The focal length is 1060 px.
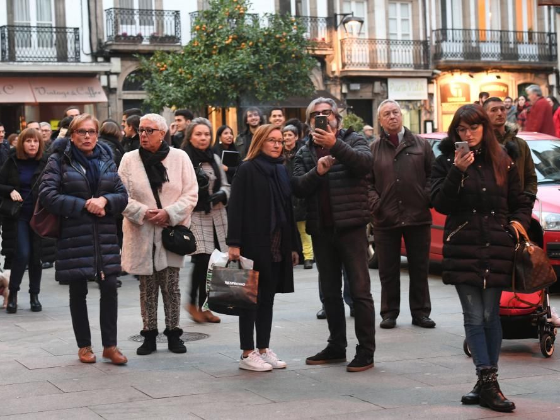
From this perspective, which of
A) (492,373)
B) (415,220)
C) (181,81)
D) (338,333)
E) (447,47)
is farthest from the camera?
(447,47)

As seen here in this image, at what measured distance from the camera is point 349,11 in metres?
37.2

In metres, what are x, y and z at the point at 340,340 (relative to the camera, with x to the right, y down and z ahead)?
(0.43, 0.94, 7.64)

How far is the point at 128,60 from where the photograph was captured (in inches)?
1294

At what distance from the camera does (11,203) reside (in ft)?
34.6

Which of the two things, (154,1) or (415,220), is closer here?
(415,220)

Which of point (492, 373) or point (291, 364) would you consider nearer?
point (492, 373)

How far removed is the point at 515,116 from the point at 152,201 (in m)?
10.8

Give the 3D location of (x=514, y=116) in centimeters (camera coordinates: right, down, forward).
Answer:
(390, -155, 1769)

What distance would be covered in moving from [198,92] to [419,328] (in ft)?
64.9

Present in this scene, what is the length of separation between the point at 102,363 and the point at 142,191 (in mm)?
1359

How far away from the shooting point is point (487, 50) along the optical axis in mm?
39026

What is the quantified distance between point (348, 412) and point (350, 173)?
1954mm

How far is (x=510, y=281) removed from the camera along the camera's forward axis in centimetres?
630

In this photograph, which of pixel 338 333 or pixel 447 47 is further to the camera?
pixel 447 47

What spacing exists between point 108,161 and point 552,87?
1372 inches

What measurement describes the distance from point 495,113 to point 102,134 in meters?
5.37

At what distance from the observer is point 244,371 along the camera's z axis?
742cm

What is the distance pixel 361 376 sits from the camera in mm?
7203

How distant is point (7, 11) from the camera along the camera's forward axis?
103 ft

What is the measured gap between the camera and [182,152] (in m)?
8.42

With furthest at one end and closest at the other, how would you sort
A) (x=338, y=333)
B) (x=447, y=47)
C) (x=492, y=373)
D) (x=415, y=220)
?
(x=447, y=47) > (x=415, y=220) > (x=338, y=333) > (x=492, y=373)

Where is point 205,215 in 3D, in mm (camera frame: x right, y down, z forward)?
(-672, 51, 9527)
